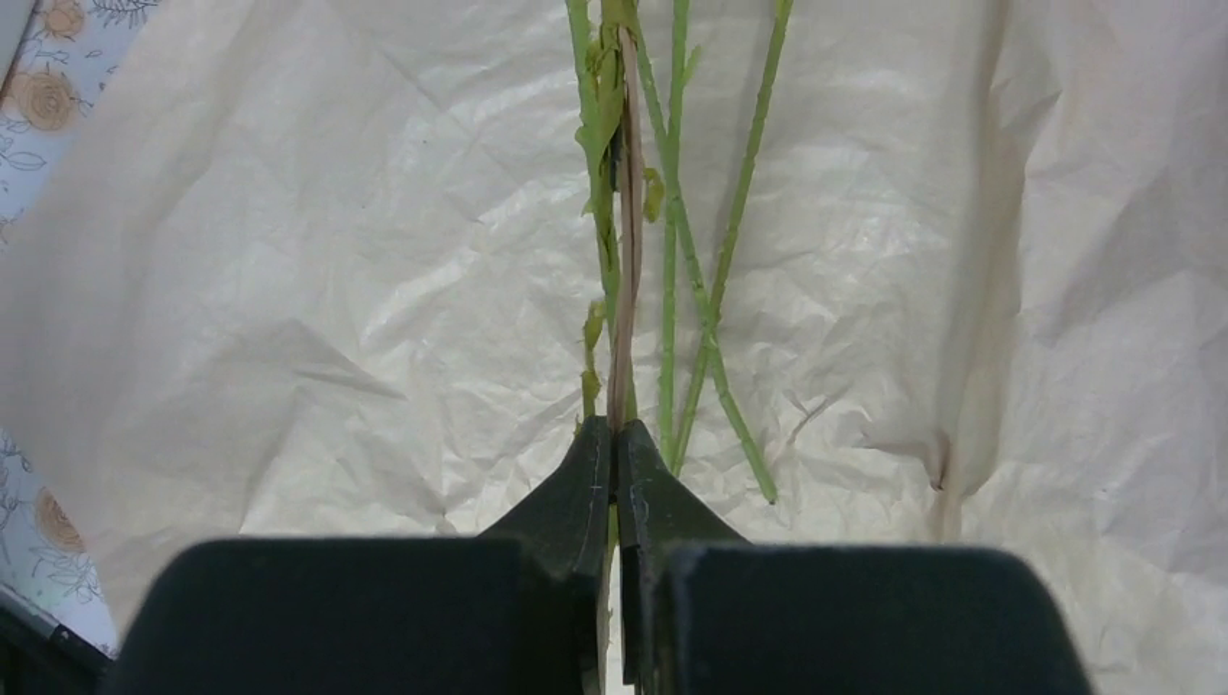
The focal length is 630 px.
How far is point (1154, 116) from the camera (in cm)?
19.3
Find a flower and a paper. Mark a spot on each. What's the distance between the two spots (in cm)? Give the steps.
Flower: at (52, 524), depth: about 31.4 cm
Paper: at (300, 268), depth: about 27.9 cm
Gap across the image: about 19.1 cm
Depth gap = 31.4 - 27.9 = 3.5 cm
Straight-line distance = sqrt(gap across the image^2 + depth gap^2) = sqrt(19.1^2 + 3.5^2) = 19.4 cm
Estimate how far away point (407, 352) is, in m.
0.274
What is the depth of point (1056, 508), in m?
0.177
